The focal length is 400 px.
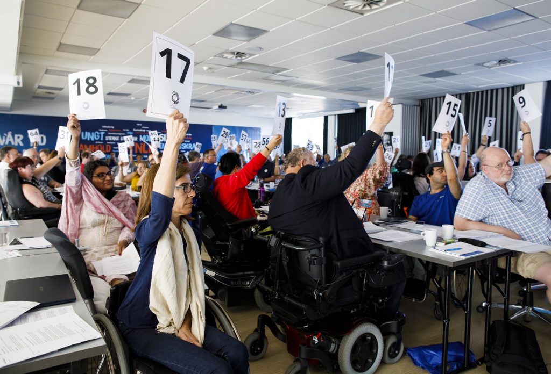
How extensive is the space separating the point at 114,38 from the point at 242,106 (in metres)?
8.67

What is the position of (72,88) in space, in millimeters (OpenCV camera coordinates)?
(-1270, -619, 2496)

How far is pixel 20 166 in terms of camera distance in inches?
167

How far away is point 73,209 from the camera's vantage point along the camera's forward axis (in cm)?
251

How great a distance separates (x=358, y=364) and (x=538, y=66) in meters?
8.20

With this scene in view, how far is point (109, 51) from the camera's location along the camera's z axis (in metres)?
6.89

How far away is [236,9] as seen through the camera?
4879 mm

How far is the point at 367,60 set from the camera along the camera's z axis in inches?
293

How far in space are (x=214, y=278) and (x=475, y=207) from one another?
207cm

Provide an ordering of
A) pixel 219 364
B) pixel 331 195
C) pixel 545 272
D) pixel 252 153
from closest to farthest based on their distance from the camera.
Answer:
pixel 219 364
pixel 331 195
pixel 545 272
pixel 252 153

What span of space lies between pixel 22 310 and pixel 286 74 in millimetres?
8269

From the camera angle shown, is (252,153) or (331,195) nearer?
(331,195)

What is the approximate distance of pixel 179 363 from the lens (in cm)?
145

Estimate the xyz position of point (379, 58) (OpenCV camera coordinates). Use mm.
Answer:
(1892, -2344, 7273)

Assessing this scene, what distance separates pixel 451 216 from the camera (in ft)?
11.1

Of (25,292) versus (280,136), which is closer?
(25,292)

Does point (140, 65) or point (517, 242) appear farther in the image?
point (140, 65)

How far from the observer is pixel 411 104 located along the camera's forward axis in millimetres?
12711

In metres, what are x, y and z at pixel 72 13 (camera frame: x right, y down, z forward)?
(-2.54, -2.18, 4.98)

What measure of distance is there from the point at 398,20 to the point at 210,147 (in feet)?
43.2

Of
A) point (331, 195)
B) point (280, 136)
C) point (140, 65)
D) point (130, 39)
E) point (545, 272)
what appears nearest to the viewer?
point (331, 195)

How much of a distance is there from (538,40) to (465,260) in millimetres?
5684

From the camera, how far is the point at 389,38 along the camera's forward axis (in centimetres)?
606
